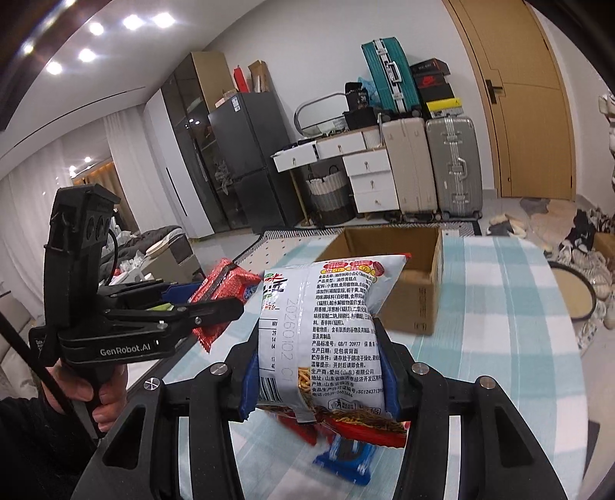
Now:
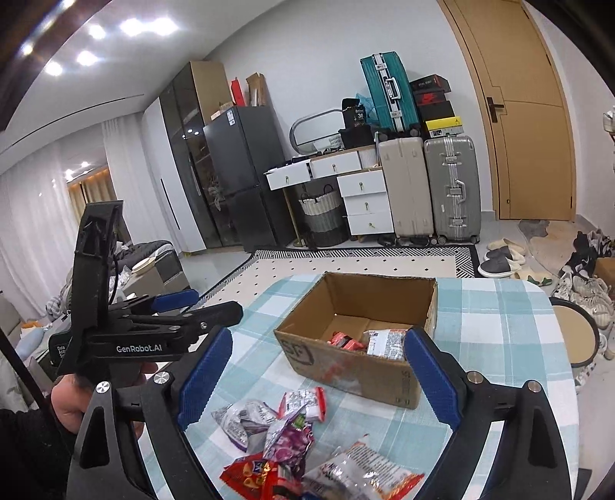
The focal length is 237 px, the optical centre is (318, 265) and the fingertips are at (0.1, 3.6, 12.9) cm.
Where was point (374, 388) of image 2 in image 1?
[393, 318]
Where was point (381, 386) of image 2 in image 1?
[399, 315]
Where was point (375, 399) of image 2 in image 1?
[395, 329]
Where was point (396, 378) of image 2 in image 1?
[412, 303]
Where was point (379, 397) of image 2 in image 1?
[399, 326]
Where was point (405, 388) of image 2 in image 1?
[422, 310]
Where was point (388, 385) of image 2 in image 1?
[406, 313]
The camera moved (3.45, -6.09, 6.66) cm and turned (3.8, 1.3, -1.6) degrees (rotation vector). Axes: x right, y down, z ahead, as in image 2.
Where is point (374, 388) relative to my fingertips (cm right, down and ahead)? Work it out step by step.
In image 1: (393, 318)
Lens distortion: too large to triangulate
Depth ~ 27.9 cm
Right of the camera ~ 7.5 cm
Down from the camera ~ 16.4 cm
From the fingertips = (right, down, depth) - fingertips = (7.5, 16.4, 27.9) - (0.1, 3.6, 12.9) = (7.4, 12.8, 15.0) cm
Between the fingers? no
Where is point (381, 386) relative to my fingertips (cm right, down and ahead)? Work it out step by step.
In image 1: (399, 315)
Lens distortion: too large to triangulate
Depth ~ 26.8 cm
Right of the camera ~ 8.0 cm
Down from the camera ~ 15.5 cm
From the fingertips = (right, down, depth) - fingertips = (8.0, 15.5, 26.8) - (0.1, 3.6, 12.9) = (7.9, 11.9, 13.9) cm
Between the fingers? no
